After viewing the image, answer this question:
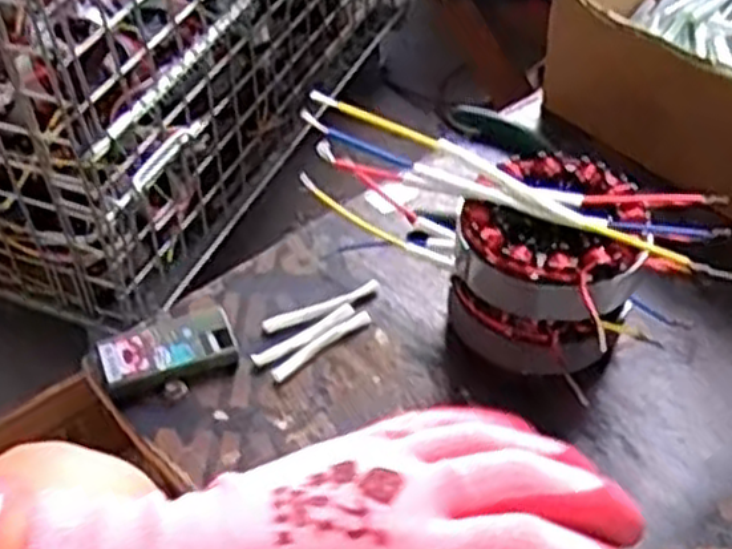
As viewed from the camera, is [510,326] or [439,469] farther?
[510,326]

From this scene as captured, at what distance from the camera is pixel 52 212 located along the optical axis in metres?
1.053

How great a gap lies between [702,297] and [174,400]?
0.280 m

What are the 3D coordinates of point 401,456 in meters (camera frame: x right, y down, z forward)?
(0.011, 0.057, 0.298)

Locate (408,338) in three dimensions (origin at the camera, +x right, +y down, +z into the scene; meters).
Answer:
(0.022, 0.034, 0.499)

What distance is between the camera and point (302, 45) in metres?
1.309

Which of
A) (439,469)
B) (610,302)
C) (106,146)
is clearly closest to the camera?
(439,469)

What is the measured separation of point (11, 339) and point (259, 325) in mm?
826

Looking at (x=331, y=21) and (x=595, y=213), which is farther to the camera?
(x=331, y=21)

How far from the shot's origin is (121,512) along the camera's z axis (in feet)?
0.940

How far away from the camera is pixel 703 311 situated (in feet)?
1.670

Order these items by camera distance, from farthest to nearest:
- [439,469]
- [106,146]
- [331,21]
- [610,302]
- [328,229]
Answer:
[331,21]
[106,146]
[328,229]
[610,302]
[439,469]

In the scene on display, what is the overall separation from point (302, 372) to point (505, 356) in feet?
0.331

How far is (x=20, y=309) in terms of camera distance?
1.192 m

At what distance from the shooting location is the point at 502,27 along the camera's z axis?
3.925 ft

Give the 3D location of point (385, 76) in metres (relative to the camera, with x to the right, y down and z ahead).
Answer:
(0.032, -0.336, 1.684)

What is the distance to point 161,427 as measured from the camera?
1.513 ft

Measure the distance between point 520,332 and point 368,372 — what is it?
3.04 inches

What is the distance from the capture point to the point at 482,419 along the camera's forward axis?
1.062 ft

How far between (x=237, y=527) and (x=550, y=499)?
9.5cm

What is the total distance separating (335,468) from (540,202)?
0.205 m

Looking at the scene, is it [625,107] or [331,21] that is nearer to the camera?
[625,107]

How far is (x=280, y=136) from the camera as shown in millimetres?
1307
